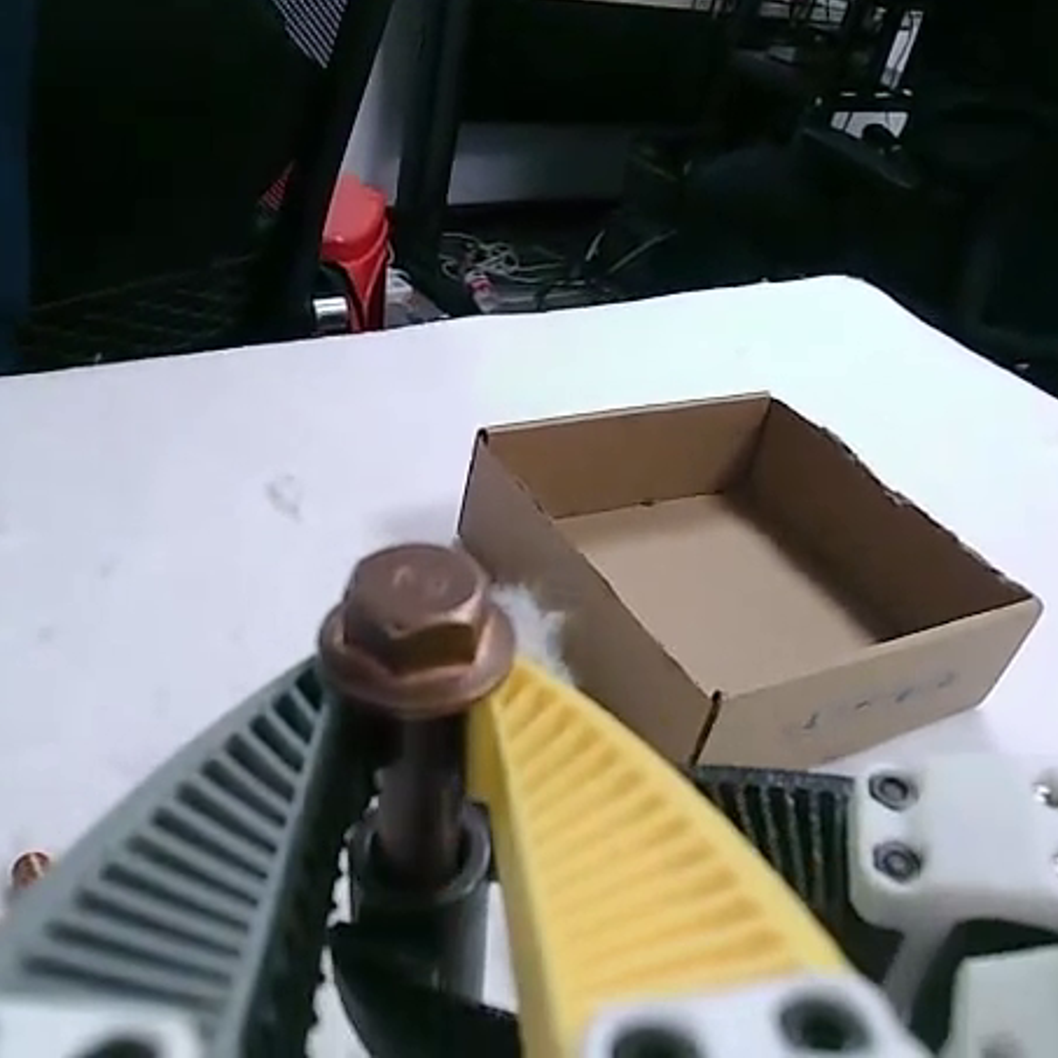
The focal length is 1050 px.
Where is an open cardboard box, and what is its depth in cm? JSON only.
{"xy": [846, 662], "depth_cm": 34.4}
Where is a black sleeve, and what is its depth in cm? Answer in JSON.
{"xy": [419, 907], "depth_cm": 13.5}
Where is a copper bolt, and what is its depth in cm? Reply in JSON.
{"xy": [414, 617], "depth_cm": 11.4}
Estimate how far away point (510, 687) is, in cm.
11.5
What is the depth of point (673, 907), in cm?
8.7
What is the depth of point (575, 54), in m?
2.547
